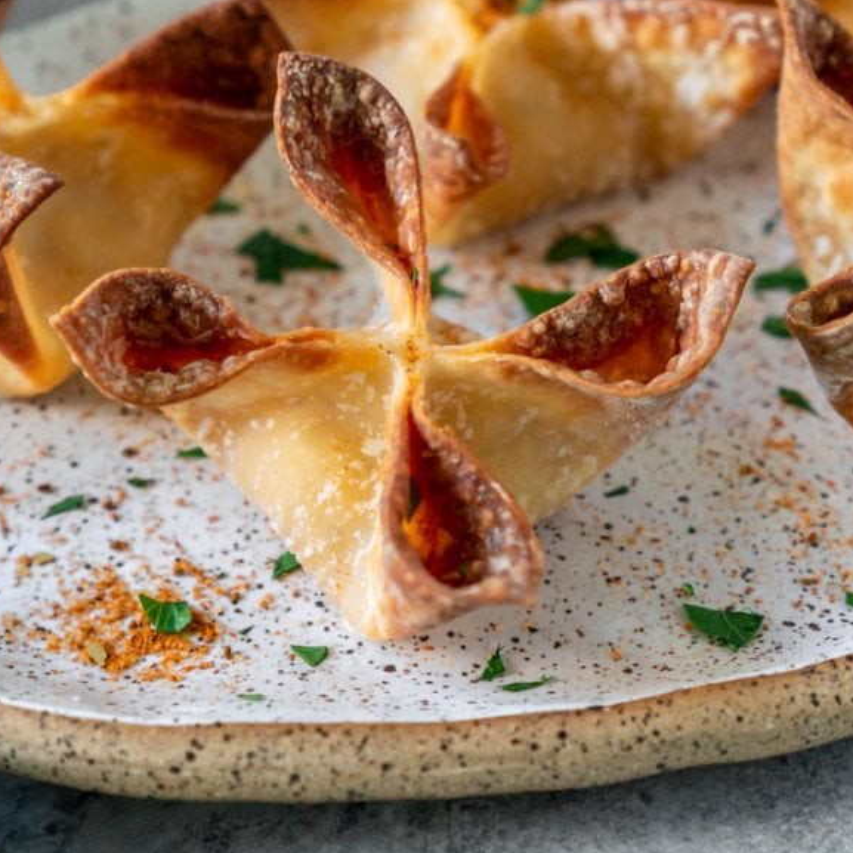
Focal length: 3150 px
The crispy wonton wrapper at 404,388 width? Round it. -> 7 cm.
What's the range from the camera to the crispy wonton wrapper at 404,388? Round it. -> 37 cm.
